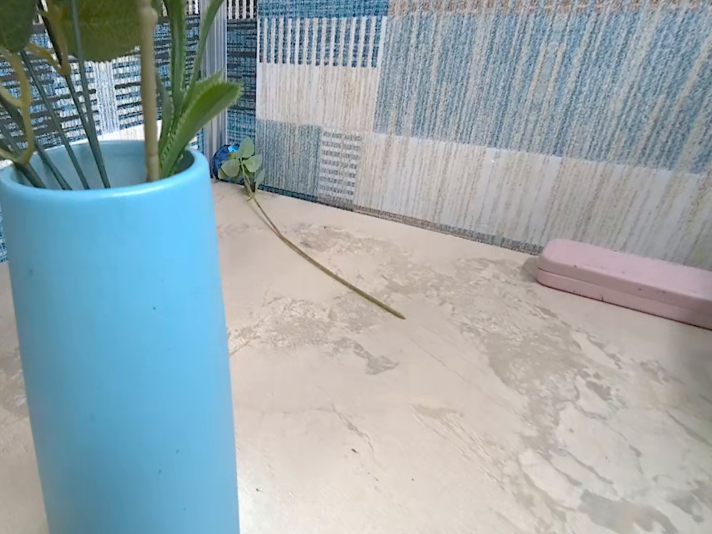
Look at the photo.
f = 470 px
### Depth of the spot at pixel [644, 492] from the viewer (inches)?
14.5 in.

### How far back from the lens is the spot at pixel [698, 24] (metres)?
0.611 m.

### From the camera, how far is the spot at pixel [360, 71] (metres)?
0.751 m.

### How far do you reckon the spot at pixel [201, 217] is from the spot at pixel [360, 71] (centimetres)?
65.3 cm.

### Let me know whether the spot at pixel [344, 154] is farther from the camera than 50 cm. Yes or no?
Yes.

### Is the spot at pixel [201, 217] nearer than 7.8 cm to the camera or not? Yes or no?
No.

